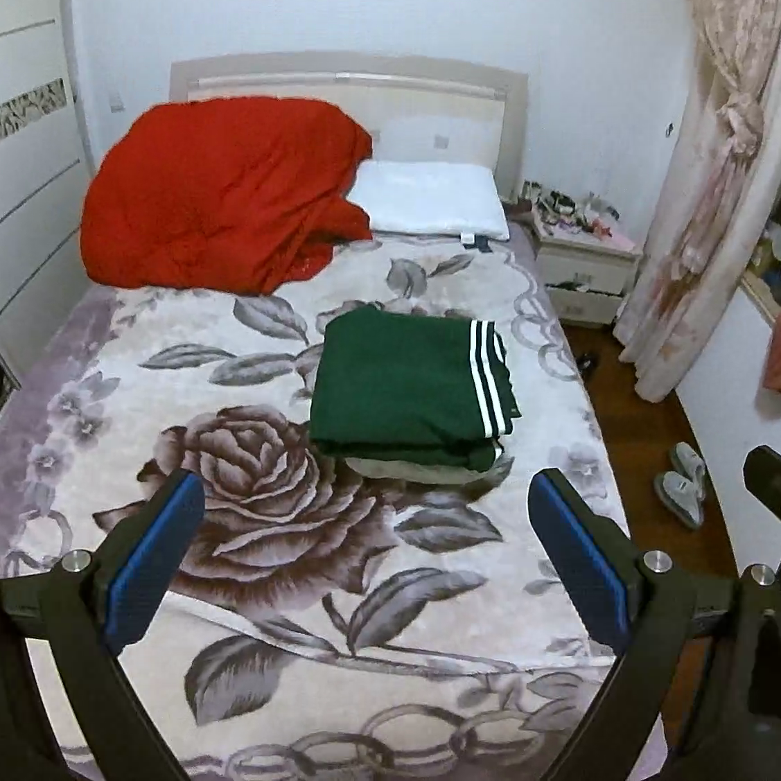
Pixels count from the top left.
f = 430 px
does moving the green garment near (412, 388) to the white pillow near (404, 197) mean bringing it closer to the camera or farther from the camera?
[A] closer
[B] farther
B
The green garment near (412, 388) wider than 43 centimeters?
[A] Yes
[B] No
B
can you tell me if the white pillow near (404, 197) is down or up from the green garment near (412, 388) in the picture?
[A] down
[B] up
B
